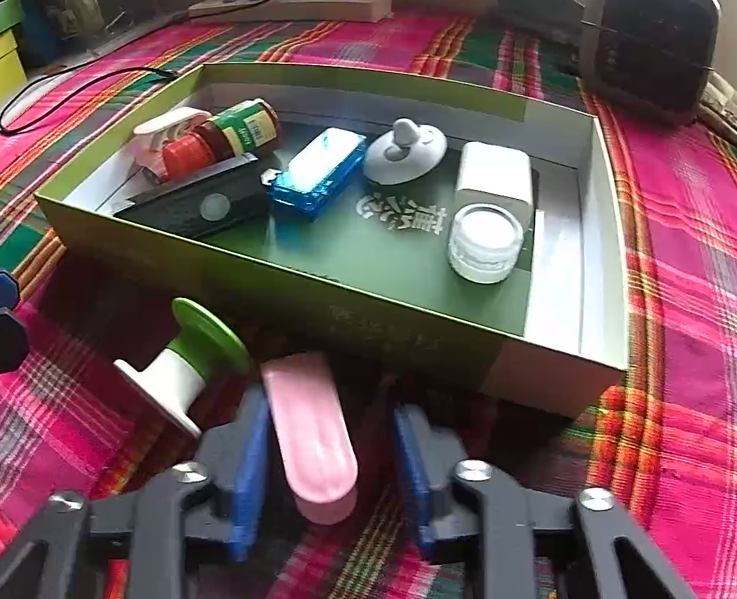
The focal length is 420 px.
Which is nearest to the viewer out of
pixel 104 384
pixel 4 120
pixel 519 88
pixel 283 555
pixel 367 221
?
pixel 283 555

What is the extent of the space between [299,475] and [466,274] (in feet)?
0.319

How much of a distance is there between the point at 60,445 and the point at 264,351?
0.086 m

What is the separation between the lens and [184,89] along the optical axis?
22.0 centimetres

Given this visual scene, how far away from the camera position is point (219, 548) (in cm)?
6.3

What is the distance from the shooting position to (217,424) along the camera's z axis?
0.409 ft

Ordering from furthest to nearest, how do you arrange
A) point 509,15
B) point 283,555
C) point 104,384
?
point 509,15 > point 104,384 > point 283,555

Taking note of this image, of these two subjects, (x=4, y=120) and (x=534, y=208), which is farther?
(x=4, y=120)

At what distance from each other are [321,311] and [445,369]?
0.042 metres

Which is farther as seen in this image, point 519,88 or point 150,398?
point 519,88

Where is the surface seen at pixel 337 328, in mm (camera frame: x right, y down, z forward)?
(-10, 9, 129)

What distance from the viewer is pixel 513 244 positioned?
14.6cm

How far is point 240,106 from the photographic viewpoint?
0.185 meters

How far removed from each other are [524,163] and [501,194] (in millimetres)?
30

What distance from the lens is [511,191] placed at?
0.521ft

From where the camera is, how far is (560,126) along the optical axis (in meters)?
0.188

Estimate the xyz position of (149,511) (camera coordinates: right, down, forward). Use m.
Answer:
(-0.039, 0.040, 0.062)

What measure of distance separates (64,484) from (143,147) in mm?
174

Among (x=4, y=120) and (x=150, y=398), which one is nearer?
(x=150, y=398)

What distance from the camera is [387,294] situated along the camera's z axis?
0.156 meters

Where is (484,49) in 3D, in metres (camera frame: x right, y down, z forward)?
(0.115, -0.231, 0.332)

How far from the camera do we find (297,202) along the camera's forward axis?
17.2 centimetres

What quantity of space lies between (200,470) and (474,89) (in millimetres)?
205
